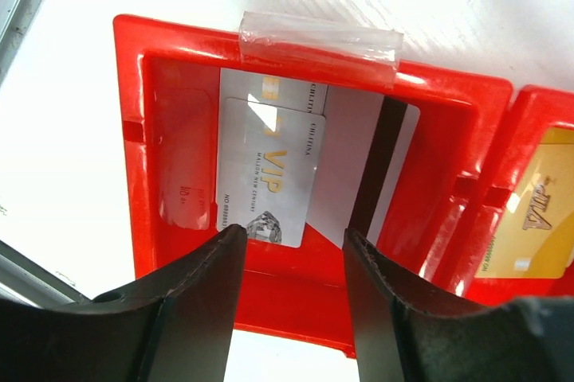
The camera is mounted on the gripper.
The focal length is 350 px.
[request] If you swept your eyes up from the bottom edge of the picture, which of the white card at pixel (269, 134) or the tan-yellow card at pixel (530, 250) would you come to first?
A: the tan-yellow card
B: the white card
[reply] A: the tan-yellow card
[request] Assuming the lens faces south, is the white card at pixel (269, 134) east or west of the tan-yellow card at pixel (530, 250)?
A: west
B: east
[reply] B: east
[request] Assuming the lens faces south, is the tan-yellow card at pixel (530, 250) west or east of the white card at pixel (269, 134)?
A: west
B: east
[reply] A: west
